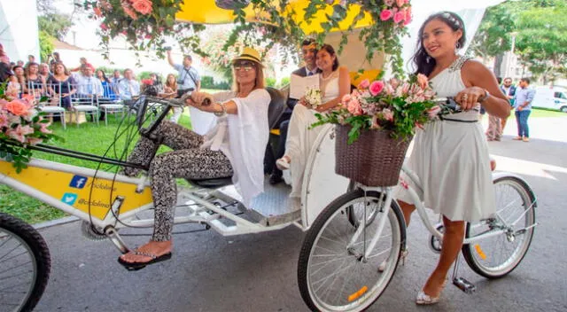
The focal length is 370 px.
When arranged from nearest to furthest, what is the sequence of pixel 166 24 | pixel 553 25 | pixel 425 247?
pixel 166 24 < pixel 425 247 < pixel 553 25

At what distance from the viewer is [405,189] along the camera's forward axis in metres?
2.52

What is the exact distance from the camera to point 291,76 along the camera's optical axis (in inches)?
164

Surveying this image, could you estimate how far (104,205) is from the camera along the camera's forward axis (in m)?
2.48

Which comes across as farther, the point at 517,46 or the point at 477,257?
the point at 517,46

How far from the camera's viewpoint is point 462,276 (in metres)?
3.00

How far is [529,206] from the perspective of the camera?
2.99 metres

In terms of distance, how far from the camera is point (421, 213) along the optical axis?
254 centimetres

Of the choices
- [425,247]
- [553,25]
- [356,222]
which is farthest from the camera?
[553,25]

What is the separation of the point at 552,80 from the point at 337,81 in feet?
119

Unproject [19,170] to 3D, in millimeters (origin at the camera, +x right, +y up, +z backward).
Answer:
(-1530, -85, -2168)

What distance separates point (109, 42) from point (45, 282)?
170 centimetres

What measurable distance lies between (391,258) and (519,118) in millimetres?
10200

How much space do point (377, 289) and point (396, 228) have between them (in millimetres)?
438

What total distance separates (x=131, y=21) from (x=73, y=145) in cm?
556

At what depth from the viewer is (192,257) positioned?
3.22 meters

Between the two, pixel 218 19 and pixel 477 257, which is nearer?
pixel 477 257

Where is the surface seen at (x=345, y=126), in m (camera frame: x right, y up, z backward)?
(0.34, 0.16, -2.07)

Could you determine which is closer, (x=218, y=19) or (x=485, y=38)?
(x=218, y=19)

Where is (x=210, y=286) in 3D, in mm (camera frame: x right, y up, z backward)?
(-546, -977, -2793)

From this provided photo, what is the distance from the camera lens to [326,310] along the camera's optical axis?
7.55 feet

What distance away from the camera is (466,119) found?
230cm

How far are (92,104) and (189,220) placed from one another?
8.59 meters
